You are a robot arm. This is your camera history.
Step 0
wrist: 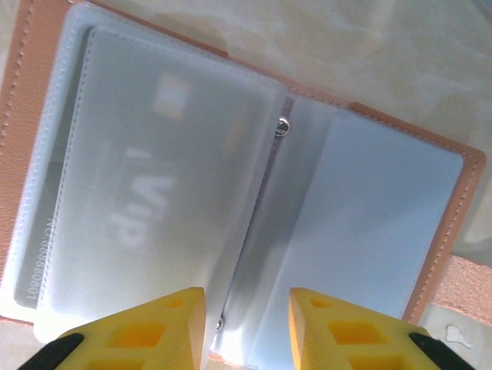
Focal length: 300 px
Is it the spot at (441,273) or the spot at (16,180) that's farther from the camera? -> It's the spot at (441,273).
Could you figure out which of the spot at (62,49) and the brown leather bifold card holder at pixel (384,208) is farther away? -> Farther: the brown leather bifold card holder at pixel (384,208)
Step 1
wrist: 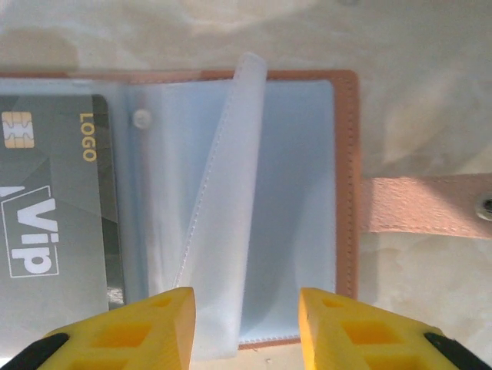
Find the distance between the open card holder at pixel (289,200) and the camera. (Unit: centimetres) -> I'd say 11.7 centimetres.
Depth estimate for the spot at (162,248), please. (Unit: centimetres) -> The depth is 10.5 centimetres.
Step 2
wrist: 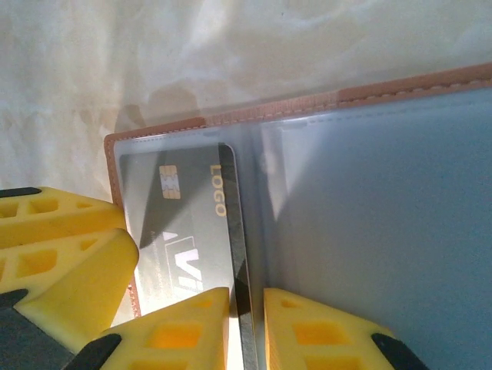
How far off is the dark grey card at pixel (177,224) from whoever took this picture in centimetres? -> Looks like 10.3 centimetres.
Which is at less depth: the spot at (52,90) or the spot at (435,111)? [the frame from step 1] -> It's the spot at (52,90).
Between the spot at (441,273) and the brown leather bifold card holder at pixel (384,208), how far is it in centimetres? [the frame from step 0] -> Estimated: 4.4 centimetres.
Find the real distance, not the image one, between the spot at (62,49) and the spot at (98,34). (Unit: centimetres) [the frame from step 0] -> ~1.2 centimetres
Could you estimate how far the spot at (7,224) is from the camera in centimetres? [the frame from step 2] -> About 10.2 centimetres from the camera.
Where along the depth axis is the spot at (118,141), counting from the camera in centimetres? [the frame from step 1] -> Estimated at 10.0 centimetres.
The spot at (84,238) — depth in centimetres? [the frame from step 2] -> Roughly 10.1 centimetres from the viewpoint.
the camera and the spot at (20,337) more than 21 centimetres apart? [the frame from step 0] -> no
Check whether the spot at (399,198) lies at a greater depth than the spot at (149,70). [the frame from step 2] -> no
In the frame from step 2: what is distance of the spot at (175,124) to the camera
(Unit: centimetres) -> Maybe 10.5 centimetres.
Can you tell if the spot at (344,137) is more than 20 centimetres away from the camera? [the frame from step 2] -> no
